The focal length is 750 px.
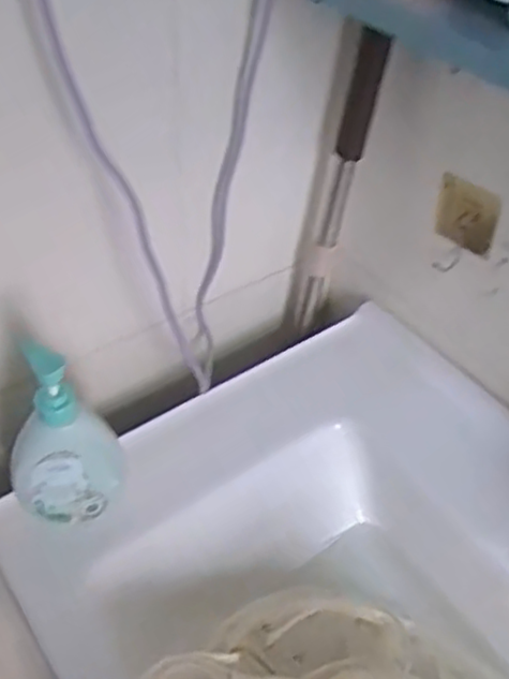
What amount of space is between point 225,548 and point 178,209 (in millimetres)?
329

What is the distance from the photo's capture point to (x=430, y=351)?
778 mm

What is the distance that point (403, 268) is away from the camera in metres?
0.747

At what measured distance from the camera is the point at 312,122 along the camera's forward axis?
719 millimetres

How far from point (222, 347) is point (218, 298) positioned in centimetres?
7.7

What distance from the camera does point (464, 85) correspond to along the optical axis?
634 mm

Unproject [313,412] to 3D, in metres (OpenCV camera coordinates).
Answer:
(0.060, 0.074, 0.765)

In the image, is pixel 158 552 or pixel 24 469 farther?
pixel 158 552

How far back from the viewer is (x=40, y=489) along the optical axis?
61.0cm

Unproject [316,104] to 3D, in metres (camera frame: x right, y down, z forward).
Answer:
(0.058, -0.220, 0.704)

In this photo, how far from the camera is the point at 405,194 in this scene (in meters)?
0.713

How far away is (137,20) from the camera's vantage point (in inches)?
20.87

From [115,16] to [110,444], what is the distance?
321 millimetres

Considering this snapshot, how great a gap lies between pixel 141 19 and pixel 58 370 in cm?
25.8

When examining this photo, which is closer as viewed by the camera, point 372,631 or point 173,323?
point 372,631

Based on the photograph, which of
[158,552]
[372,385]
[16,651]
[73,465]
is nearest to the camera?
[73,465]

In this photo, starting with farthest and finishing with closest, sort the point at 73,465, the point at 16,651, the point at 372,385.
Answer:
the point at 16,651, the point at 372,385, the point at 73,465

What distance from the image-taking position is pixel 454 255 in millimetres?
711

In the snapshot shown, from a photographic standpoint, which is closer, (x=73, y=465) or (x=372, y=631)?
(x=73, y=465)

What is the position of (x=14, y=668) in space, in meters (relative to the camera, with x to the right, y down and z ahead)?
(-0.336, 0.460, 1.050)

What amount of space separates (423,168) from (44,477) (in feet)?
1.407

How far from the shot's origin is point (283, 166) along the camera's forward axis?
2.397 feet

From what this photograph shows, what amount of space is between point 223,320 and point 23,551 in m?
0.315
